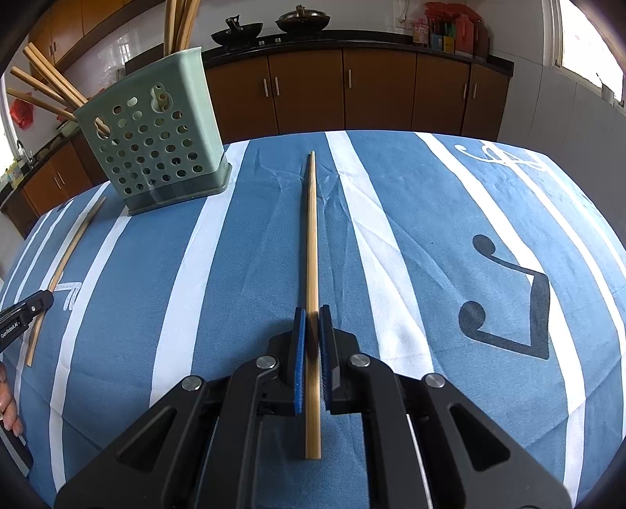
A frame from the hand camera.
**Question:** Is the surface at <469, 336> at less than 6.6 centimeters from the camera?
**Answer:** Nope

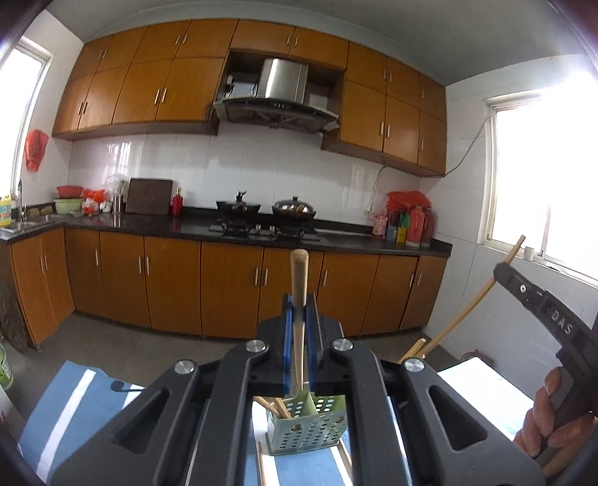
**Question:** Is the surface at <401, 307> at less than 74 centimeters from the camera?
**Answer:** Nope

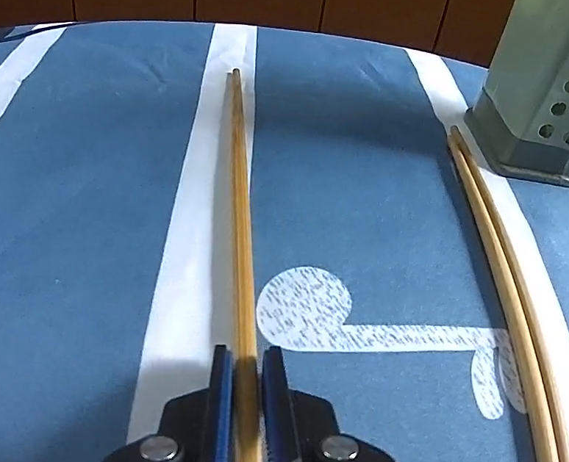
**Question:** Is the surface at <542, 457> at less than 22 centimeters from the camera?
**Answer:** Yep

